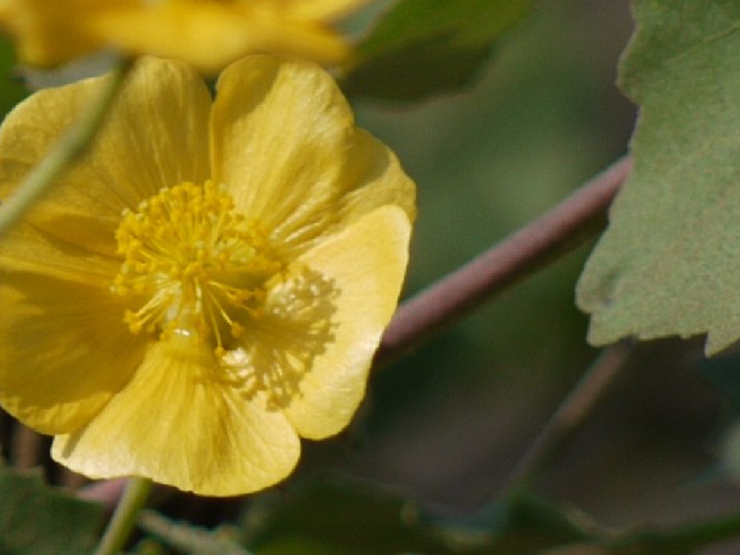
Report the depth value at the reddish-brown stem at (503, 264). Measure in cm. 21.5
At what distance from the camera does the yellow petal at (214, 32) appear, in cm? 16.8
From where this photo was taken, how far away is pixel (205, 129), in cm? 21.3
